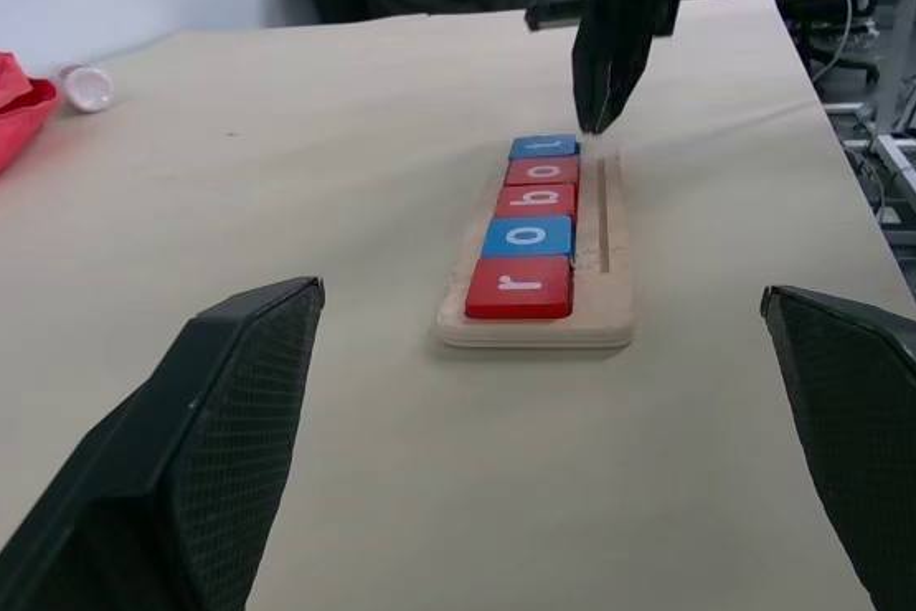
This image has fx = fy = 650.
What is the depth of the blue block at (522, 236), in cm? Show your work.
True size ≈ 3.1 cm
Edge pixels: (485, 238), (571, 235)
Apparent size = sqrt((571 - 485)^2 + (238 - 235)^2) = 86 px
Depth = focal length * true size / apparent size = 650 * 3.1 / 86 = 23.4 cm
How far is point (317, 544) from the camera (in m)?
0.126
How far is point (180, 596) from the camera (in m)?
0.061
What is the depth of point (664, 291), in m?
0.218
